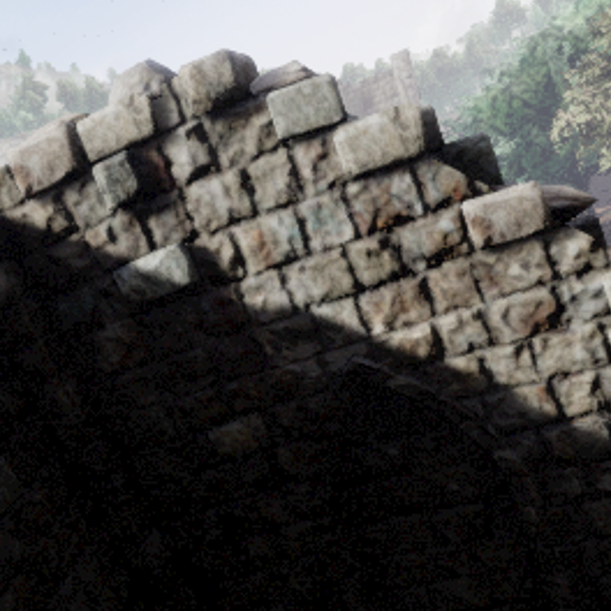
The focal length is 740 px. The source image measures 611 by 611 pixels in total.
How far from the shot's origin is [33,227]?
260 inches

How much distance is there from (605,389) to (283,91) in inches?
142

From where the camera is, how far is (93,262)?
661 cm

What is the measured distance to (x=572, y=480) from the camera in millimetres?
6577

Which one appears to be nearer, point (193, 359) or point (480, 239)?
point (480, 239)

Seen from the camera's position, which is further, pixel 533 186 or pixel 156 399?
pixel 156 399

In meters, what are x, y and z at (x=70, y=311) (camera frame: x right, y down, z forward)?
(-2.16, 0.07, 6.75)

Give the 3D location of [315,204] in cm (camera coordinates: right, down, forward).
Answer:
(7, -79, 625)

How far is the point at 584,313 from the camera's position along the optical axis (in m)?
6.21

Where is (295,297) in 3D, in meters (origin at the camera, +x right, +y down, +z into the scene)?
(-0.10, -0.04, 6.46)

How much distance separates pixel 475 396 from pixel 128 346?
10.3 feet

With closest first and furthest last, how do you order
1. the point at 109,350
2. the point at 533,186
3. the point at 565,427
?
the point at 533,186 → the point at 565,427 → the point at 109,350

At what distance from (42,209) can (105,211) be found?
565 mm

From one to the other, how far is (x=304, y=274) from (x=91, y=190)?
1956mm

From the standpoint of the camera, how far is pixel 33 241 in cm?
662

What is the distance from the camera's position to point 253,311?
6537 millimetres

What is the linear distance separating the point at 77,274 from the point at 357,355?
2601mm

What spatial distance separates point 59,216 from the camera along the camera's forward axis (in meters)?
6.54

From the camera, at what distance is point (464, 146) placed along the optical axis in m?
6.45

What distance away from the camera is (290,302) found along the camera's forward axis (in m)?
6.48

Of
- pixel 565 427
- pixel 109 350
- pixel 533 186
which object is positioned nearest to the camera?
pixel 533 186

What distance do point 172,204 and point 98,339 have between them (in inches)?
56.7

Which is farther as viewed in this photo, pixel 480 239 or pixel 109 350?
pixel 109 350
